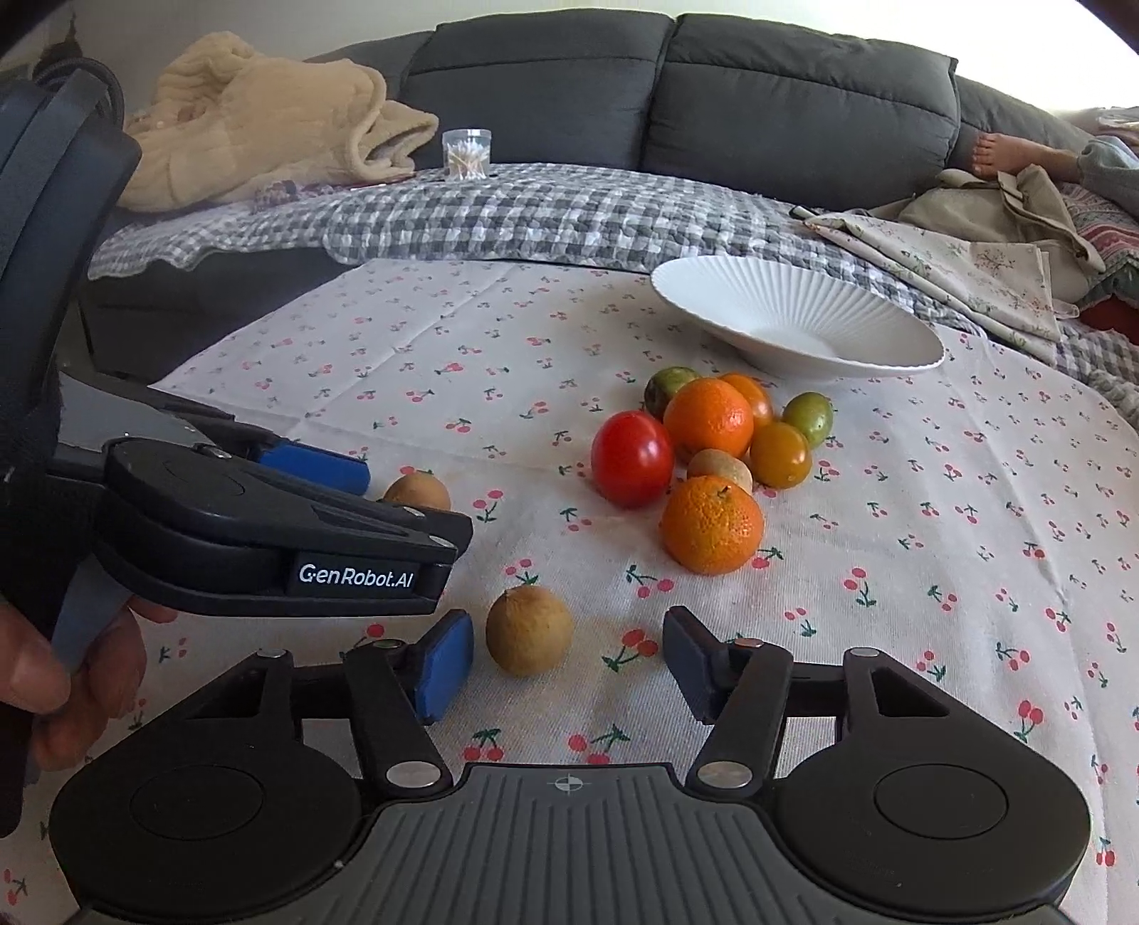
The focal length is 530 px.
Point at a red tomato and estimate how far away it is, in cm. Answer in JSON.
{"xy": [631, 457], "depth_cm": 20.6}
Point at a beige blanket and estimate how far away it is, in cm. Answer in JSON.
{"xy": [235, 120], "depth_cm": 78.3}
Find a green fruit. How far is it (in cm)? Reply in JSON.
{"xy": [809, 413], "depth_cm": 24.8}
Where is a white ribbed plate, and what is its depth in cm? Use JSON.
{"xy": [796, 322], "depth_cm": 37.7}
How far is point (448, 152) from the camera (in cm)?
64.6
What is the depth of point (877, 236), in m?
0.428
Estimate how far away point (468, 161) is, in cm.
65.0
